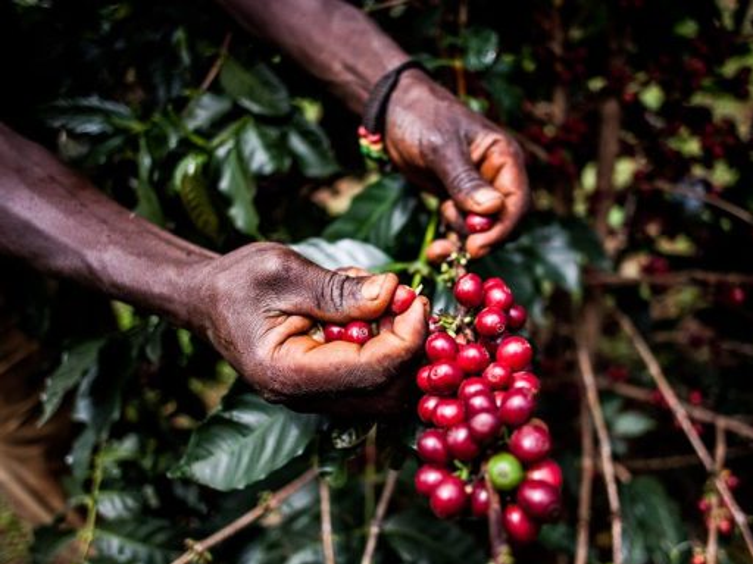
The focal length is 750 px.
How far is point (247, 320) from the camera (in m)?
0.332
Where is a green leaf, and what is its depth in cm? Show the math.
Pixel: (244, 442)
Endpoints: (172, 470), (313, 416)
Apparent size = sqrt((313 - 172)^2 + (470 - 416)^2) = 151 px
Physical size ≈ 7.7 cm
Distance = focal length * physical size / apparent size = 750 * 7.7 / 151 = 38.2 cm
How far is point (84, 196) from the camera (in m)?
0.394
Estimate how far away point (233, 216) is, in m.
0.436
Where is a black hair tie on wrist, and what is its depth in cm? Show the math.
Pixel: (380, 112)
Endpoints: (365, 157), (409, 59)
Apparent size = sqrt((409 - 365)^2 + (157 - 59)^2) = 107 px
Physical size ≈ 6.3 cm
Distance = focal length * physical size / apparent size = 750 * 6.3 / 107 = 44.2 cm
